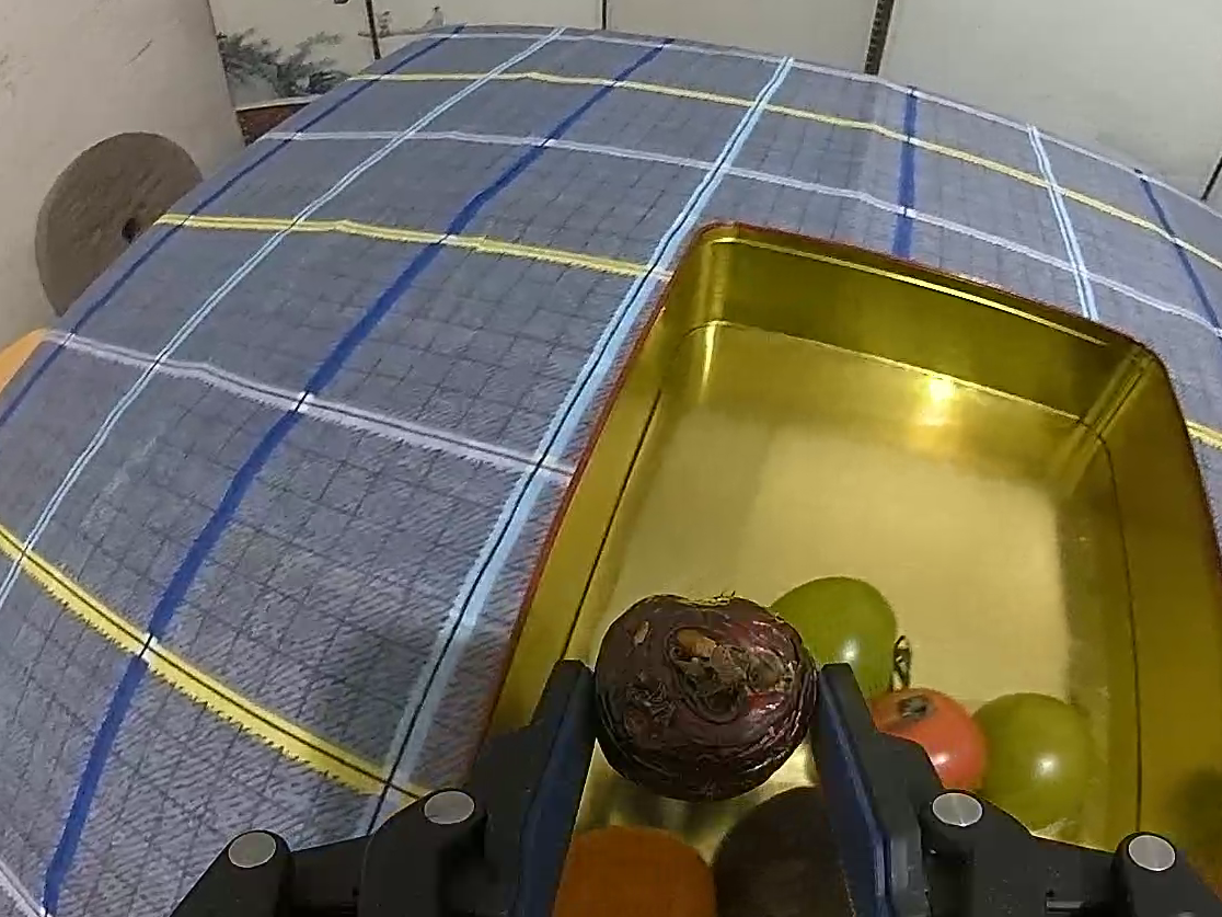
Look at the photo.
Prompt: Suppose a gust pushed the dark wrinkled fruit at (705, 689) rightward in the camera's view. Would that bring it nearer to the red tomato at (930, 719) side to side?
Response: yes

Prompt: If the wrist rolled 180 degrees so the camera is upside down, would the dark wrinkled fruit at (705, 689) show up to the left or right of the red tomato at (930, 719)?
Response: right

